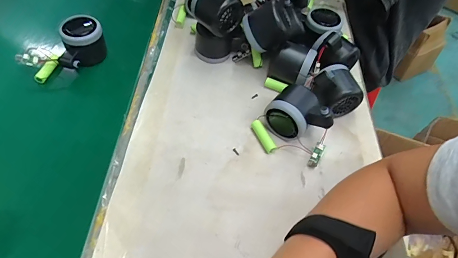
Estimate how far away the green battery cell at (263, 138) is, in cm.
43.0
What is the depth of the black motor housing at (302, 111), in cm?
42.8
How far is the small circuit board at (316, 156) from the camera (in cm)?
41.3
